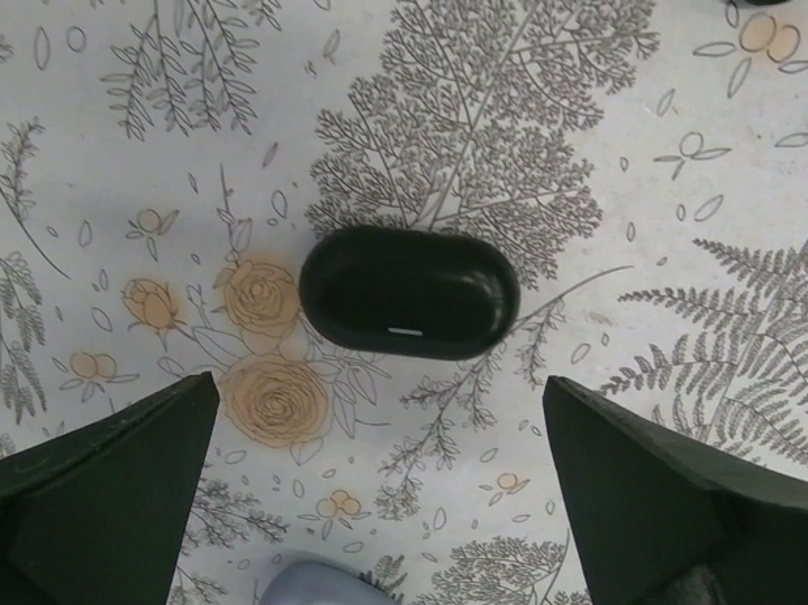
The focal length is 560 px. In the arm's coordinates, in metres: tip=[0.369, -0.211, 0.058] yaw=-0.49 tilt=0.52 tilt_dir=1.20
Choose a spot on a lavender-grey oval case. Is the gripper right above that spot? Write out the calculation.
Lavender-grey oval case: at (315, 597)
Where the gripper would land: (384, 352)
Offset right in the picture ≈ -0.026 m
Offset up in the picture ≈ -0.108 m
Picture right, in the arm's axes = (cos(yaw), sin(yaw)) = (cos(-0.49), sin(-0.49)) = (0.882, -0.471)
Picture up, in the arm's axes = (-sin(yaw), cos(yaw)) = (0.471, 0.882)
Move = offset right * picture right + offset up * picture up = -0.026 * (0.882, -0.471) + (-0.108) * (0.471, 0.882) = (-0.074, -0.083) m
Target = tip + move = (0.369, -0.211) + (-0.074, -0.083) = (0.295, -0.294) m
Distance to move = sqrt((-0.074)^2 + (-0.083)^2) = 0.111 m
Lined up (within 0.02 m)? 0.111 >= 0.02, so no
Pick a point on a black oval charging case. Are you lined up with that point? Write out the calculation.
Black oval charging case: at (408, 293)
Where the gripper would land: (384, 352)
Offset right in the picture ≈ 0.008 m
Offset up in the picture ≈ 0.020 m
Picture right, in the arm's axes = (cos(yaw), sin(yaw)) = (cos(-0.49), sin(-0.49)) = (0.882, -0.471)
Picture up, in the arm's axes = (-sin(yaw), cos(yaw)) = (0.471, 0.882)
Move = offset right * picture right + offset up * picture up = 0.008 * (0.882, -0.471) + 0.020 * (0.471, 0.882) = (0.016, 0.014) m
Target = tip + move = (0.369, -0.211) + (0.016, 0.014) = (0.385, -0.197) m
Distance to move = sqrt(0.016^2 + 0.014^2) = 0.021 m
Lined up (within 0.02 m)? 0.021 >= 0.02, so no
